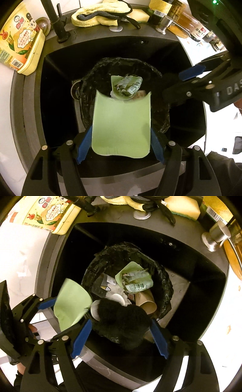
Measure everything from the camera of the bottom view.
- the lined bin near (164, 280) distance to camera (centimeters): 17
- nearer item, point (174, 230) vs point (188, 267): point (174, 230)
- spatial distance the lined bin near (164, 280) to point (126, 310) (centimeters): 12
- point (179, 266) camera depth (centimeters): 20
